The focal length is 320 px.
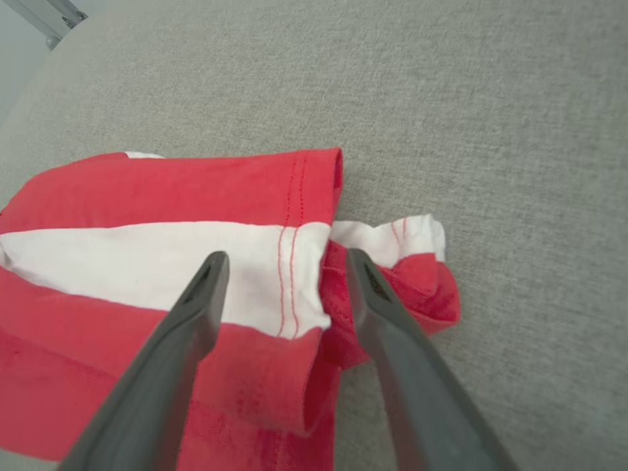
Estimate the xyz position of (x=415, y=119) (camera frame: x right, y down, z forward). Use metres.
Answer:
(0.046, -0.053, 0.153)

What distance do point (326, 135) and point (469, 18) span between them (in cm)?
9.1

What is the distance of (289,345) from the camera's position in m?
0.112

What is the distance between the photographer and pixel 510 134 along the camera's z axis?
137mm

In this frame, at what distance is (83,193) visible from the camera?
18.0 cm

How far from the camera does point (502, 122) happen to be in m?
0.140

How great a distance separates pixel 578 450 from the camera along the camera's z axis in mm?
98

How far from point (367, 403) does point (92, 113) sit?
0.324 metres

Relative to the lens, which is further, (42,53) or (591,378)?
(42,53)

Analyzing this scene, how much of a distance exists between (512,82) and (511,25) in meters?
0.036

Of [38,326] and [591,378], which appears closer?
[591,378]

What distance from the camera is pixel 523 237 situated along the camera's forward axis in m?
0.122

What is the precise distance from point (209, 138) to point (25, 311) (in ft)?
0.519

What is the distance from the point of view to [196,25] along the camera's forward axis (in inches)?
10.43

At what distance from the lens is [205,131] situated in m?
0.202

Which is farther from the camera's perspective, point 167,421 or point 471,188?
point 471,188

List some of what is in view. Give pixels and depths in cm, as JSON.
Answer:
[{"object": "leg hem", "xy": [307, 275], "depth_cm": 11.5}]

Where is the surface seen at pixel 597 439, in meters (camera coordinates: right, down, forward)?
(0.081, 0.059, 0.097)
